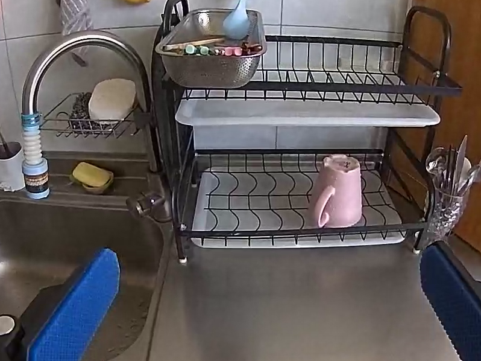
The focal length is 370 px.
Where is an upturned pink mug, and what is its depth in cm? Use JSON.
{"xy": [337, 190], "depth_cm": 58.1}
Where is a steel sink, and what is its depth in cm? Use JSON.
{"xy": [31, 261], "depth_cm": 74.7}
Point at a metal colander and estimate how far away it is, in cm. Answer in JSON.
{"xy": [212, 72], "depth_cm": 38.2}
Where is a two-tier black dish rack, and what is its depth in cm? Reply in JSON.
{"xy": [301, 140], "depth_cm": 77.0}
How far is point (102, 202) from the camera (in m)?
0.710
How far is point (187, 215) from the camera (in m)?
0.641
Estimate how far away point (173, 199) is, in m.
0.527
